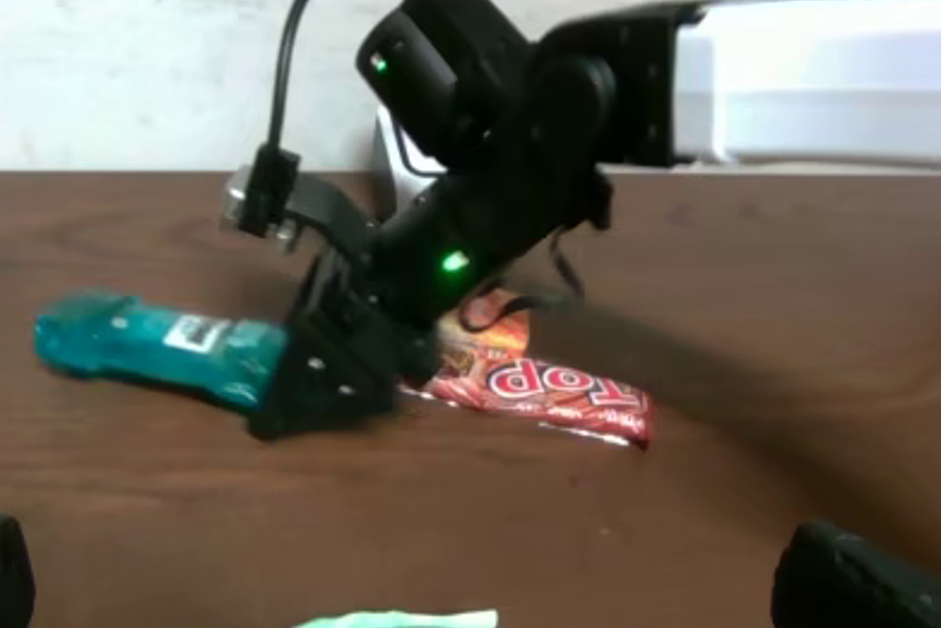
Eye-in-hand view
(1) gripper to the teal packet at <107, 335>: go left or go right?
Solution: My answer: left.
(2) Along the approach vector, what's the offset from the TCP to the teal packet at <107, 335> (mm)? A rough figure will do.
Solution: Approximately 296 millimeters.
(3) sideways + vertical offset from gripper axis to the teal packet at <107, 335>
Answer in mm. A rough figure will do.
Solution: Move 157 millimeters to the left and 137 millimeters down.
